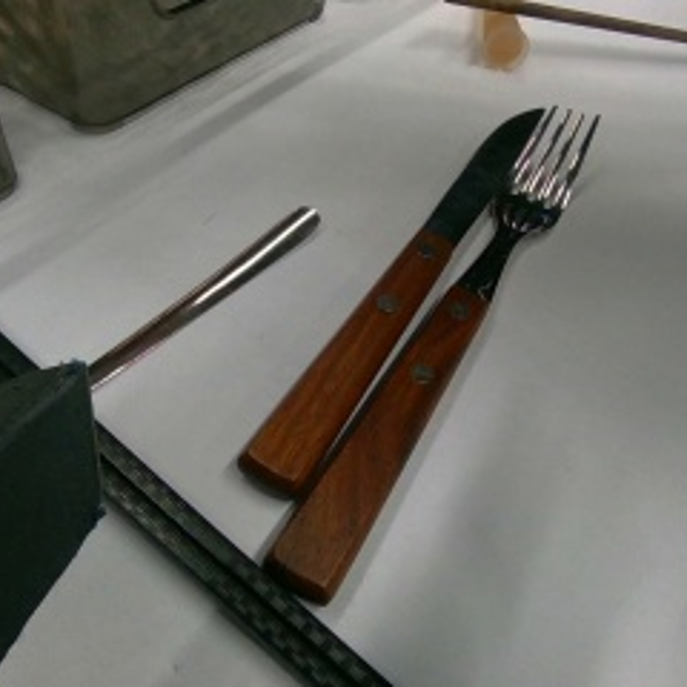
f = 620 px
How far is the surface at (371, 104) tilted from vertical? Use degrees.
90

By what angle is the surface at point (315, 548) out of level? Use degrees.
1

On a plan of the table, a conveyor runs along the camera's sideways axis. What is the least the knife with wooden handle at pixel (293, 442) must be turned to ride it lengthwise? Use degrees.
62

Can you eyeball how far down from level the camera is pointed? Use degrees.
51

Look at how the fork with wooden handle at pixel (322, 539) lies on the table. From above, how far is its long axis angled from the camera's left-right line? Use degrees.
60

